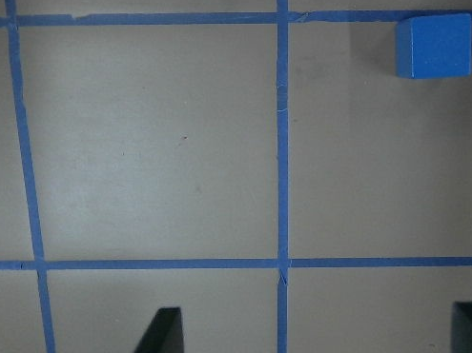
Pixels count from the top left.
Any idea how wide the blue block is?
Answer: 6.2 centimetres
